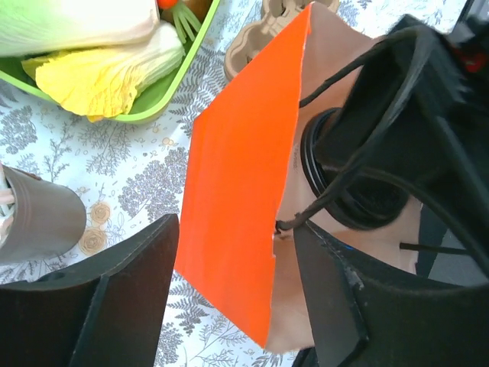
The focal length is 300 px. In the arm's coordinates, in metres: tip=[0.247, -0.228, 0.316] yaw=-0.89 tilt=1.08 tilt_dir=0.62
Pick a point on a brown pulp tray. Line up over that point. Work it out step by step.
Brown pulp tray: at (279, 13)
Spot straight below the gripper: (214, 238)
Gap right in the image ≈ 0.094 m
Gap up in the image ≈ 0.354 m
Image right, in the arm's axes = (cos(yaw), sin(yaw)) = (cos(-0.89), sin(-0.89)) = (0.629, -0.777)
Image up, in the arm's axes = (-sin(yaw), cos(yaw)) = (0.777, 0.629)
Move = gap right * image right + gap up * image up = 0.094 * (0.629, -0.777) + 0.354 * (0.777, 0.629) = (0.334, 0.150) m
Target = tip + move = (0.247, -0.228) + (0.334, 0.150) = (0.581, -0.078) m
Distance to move = sqrt(0.334^2 + 0.150^2) = 0.366 m
Lined up to begin with (within 0.02 m)? 0.366 >= 0.02, so no
